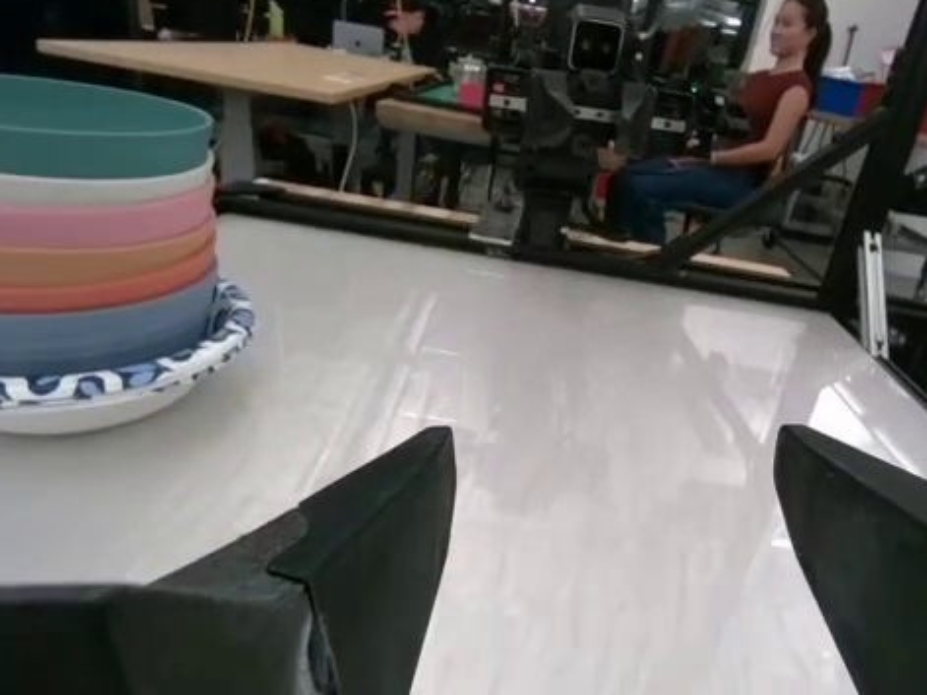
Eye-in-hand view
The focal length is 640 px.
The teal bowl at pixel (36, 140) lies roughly 306 millimetres from the fingertips.
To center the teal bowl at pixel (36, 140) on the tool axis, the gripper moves 236 millimetres to the left and 46 millimetres up.
